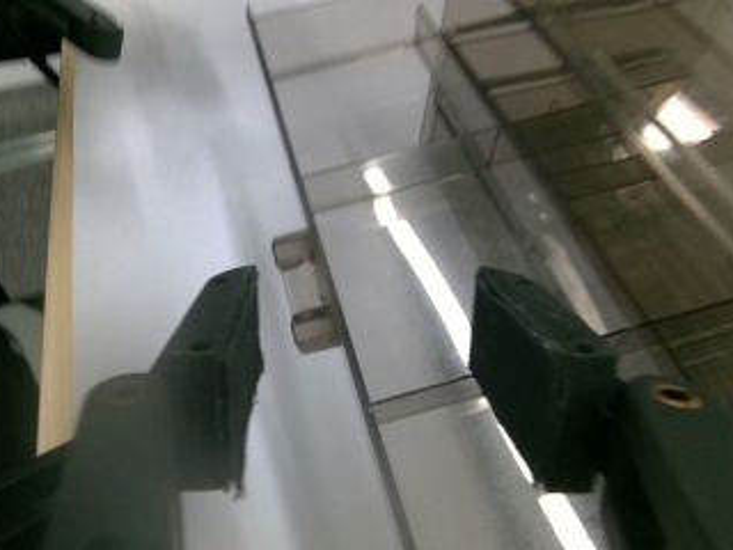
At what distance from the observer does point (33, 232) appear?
1037 mm

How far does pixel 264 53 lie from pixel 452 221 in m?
0.176

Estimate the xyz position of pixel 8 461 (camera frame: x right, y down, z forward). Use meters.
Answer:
(-0.193, 0.101, 0.250)

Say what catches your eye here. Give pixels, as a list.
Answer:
- small clear tab handle (305, 292)
- pulled-out transparent drawer (434, 285)

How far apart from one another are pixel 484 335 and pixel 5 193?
4.376ft

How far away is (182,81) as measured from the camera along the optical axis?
11.97 inches

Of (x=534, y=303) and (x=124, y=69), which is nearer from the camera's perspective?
(x=534, y=303)

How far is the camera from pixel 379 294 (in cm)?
22.4

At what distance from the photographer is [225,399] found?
0.228ft

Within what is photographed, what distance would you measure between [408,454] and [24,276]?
1.082 meters

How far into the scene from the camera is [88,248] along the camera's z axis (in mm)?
233

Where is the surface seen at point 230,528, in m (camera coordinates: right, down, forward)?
(-0.048, 0.089, 0.171)

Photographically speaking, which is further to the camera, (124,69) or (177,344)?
(124,69)

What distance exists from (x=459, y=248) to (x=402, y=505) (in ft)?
0.377

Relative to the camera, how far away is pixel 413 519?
176 millimetres

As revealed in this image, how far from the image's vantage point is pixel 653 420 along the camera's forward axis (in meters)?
0.064

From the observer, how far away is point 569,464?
0.079m

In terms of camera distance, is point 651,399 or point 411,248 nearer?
point 651,399
